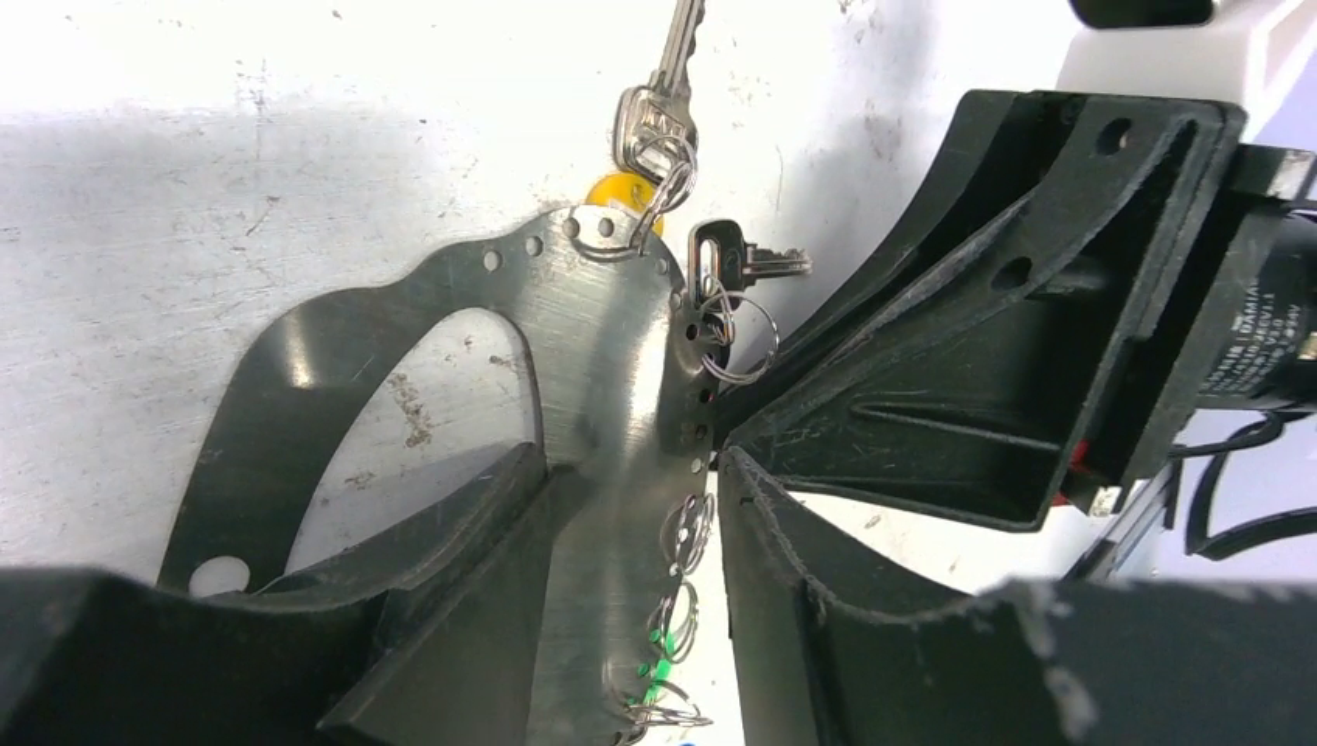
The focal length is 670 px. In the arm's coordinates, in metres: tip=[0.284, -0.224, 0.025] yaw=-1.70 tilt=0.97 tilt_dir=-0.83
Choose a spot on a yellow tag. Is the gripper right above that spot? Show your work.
Yellow tag: pixel (623, 193)
Where the gripper would land: (586, 441)
Gap right in the picture ≈ 0.010 m
Gap up in the picture ≈ 0.058 m
Picture right, in the arm's axes = (cos(yaw), sin(yaw)) = (cos(-1.70), sin(-1.70)) = (-0.129, -0.992)
Picture up, in the arm's axes = (-sin(yaw), cos(yaw)) = (0.992, -0.129)
Move = gap right · picture right + gap up · picture up = 0.010 · (-0.129, -0.992) + 0.058 · (0.992, -0.129) = (0.056, -0.017) m
New position = tip + move = (0.284, -0.224) + (0.056, -0.017) = (0.340, -0.241) m
Distance to move = √(0.056² + (-0.017)²) = 0.059 m
Lined up (within 0.02 m)? 0.059 ≥ 0.02, so no
